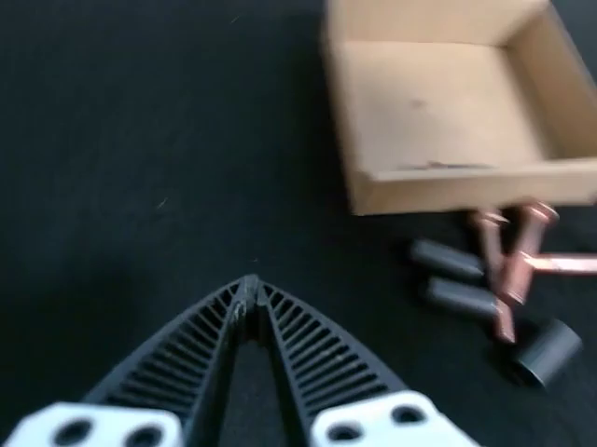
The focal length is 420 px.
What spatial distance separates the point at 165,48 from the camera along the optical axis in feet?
0.968

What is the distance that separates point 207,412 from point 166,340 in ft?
0.062

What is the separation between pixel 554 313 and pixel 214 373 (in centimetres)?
20.4

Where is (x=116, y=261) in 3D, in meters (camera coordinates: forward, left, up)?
(0.219, 0.090, -0.023)

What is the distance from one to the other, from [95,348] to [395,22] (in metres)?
0.278

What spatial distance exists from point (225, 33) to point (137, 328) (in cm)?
21.9

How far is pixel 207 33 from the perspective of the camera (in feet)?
1.017

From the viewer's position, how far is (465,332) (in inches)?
8.49

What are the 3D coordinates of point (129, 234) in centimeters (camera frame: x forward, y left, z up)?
(22.8, 8.6, -1.0)

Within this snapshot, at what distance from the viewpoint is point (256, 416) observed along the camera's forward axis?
0.185 meters

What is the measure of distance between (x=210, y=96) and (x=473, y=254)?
0.190m

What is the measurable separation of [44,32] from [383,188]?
0.262m

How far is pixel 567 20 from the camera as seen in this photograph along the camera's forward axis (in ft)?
1.120

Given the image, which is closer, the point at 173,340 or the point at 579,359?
the point at 173,340

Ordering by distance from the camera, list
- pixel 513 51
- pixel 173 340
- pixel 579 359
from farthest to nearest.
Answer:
1. pixel 513 51
2. pixel 579 359
3. pixel 173 340

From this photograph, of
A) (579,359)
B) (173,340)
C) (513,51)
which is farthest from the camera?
(513,51)

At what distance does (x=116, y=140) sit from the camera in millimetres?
259

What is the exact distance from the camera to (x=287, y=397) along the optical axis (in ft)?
0.292

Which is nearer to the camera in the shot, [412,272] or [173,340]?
[173,340]

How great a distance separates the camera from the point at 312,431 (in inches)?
2.91

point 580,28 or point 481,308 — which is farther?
point 580,28

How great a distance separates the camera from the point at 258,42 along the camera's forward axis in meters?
0.316

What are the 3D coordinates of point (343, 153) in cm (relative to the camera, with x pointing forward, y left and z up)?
(26.4, -3.3, 3.9)
